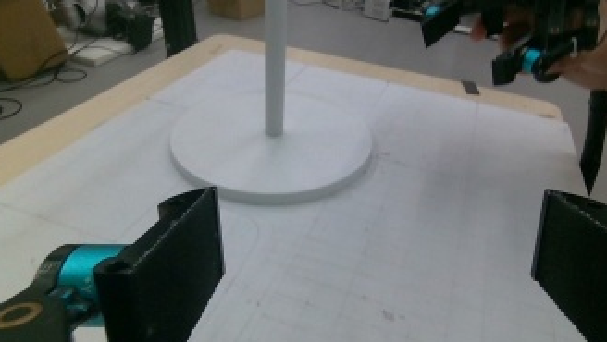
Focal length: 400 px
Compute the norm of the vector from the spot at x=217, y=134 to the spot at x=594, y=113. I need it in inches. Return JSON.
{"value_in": 15.4}
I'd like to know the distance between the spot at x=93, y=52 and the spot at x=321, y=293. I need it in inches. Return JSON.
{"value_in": 84.3}
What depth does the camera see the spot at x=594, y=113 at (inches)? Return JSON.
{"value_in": 15.5}
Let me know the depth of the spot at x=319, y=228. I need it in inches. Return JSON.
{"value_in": 13.1}
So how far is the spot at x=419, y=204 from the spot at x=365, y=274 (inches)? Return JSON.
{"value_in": 4.0}
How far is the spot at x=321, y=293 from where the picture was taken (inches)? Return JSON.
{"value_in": 11.0}
